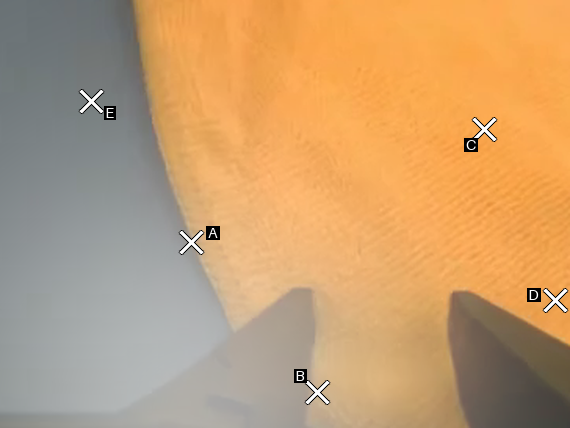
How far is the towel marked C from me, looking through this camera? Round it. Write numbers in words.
Fourteen centimetres
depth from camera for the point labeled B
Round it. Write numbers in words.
Eleven centimetres
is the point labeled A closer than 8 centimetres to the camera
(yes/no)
No
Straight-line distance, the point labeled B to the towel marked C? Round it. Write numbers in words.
Nine centimetres
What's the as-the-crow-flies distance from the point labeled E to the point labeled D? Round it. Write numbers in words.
Twelve centimetres
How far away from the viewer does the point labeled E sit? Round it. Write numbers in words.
Thirteen centimetres
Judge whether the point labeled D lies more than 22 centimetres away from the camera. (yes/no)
No
